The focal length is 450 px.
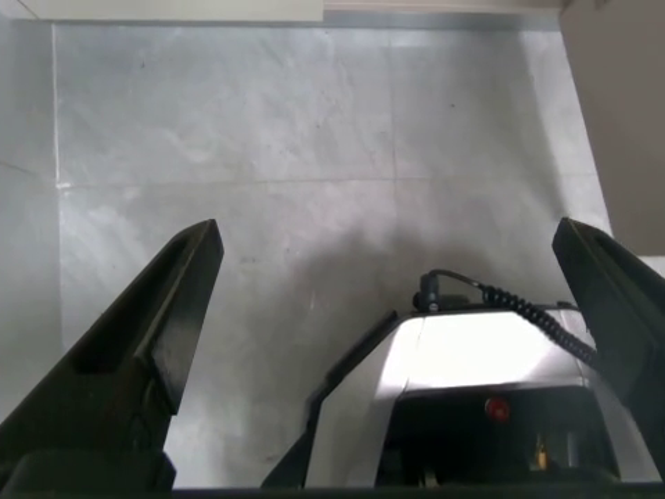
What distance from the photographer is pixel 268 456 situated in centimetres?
78.2

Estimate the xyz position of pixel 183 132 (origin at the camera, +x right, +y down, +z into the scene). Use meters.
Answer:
(-0.247, -0.195, 0.769)

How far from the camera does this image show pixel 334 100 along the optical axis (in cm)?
78.4

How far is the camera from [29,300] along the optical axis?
2.208ft

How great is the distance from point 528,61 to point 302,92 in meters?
0.419

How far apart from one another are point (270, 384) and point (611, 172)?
0.661 m

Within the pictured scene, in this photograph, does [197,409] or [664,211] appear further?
[197,409]

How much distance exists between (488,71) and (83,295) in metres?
0.798

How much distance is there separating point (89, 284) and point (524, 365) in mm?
678

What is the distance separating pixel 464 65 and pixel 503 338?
1.676ft

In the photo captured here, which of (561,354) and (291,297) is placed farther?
(291,297)

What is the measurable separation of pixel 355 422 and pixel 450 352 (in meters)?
0.143

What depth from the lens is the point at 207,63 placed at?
0.770 m

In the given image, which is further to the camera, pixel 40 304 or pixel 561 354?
pixel 40 304

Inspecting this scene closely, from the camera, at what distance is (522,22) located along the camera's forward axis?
2.580 feet

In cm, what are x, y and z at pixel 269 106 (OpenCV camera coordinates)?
(-10.6, -24.4, 77.7)

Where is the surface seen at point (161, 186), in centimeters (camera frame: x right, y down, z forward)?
(-28.3, -10.5, 76.8)

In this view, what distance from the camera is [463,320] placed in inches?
21.34

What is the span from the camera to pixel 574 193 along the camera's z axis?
81.8 cm

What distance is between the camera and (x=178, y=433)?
0.769 m

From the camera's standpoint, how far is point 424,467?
0.557 m
